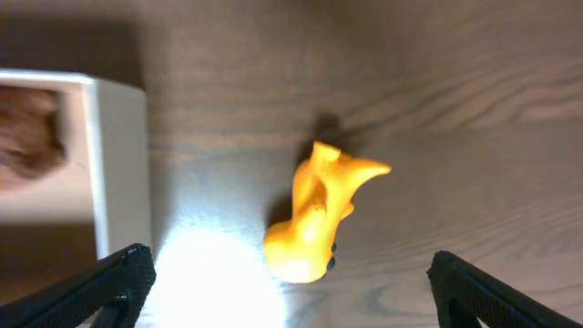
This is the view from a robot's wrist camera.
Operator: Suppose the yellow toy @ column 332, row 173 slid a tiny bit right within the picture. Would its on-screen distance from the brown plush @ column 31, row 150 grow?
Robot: Yes
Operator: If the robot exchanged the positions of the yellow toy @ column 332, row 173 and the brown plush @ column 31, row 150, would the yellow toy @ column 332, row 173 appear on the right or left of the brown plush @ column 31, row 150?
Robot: Left
